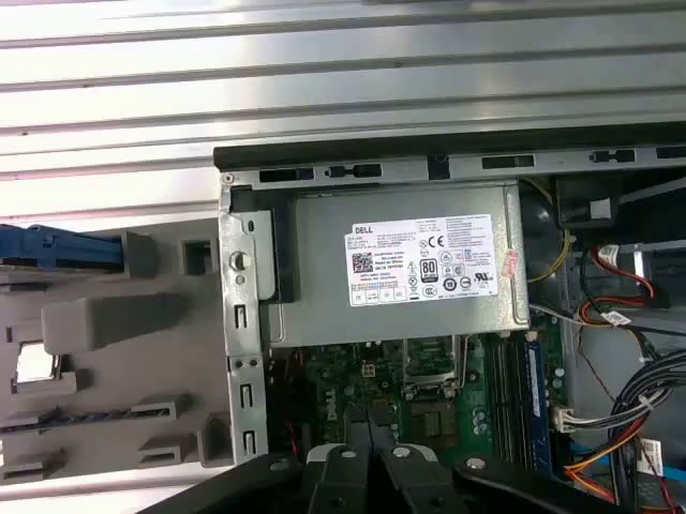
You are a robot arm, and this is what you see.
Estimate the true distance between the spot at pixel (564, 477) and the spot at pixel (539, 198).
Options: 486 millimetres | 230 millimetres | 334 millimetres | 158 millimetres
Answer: 230 millimetres
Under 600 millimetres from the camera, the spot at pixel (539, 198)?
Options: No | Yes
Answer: Yes
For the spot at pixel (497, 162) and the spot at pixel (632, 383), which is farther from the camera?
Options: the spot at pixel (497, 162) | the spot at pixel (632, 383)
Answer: the spot at pixel (632, 383)
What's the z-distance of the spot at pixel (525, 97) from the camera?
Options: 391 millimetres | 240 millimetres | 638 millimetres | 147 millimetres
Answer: 391 millimetres
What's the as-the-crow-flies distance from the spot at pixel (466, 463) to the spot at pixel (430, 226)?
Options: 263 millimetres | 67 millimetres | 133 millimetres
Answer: 133 millimetres
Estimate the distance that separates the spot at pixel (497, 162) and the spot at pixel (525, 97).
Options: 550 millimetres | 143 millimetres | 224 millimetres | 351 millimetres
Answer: 224 millimetres
